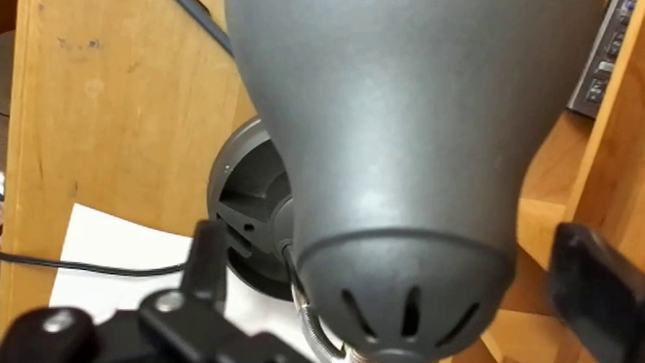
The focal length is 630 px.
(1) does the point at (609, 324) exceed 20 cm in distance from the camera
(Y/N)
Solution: N
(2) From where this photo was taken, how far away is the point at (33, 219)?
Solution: 54.5 cm
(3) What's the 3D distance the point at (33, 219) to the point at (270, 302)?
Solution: 22.7 cm
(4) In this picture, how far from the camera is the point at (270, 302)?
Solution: 58.4 cm
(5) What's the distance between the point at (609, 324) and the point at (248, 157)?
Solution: 38.2 cm
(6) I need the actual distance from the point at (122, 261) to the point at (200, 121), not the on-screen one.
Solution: 15.1 cm
